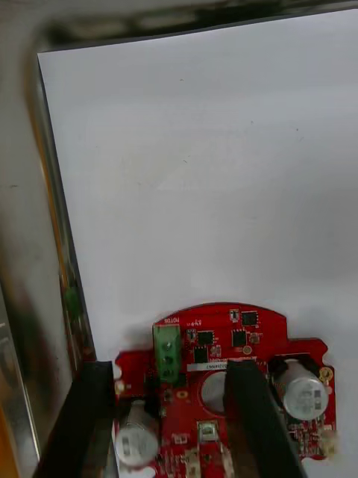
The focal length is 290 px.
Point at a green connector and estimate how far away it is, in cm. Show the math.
Location: (167, 342)
Opposite edges: (166, 325), (170, 382)
Size in the image = √((170 − 166)² + (382 − 325)²) = 57 px
Physical size ≈ 2.1 cm
Depth = focal length × physical size ÷ size in the image = 290 × 2.1 ÷ 57 = 10.7 cm
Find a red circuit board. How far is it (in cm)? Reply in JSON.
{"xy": [180, 411], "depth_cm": 12.1}
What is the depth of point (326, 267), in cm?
11.3
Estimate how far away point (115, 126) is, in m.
0.107
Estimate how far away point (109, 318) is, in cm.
12.3
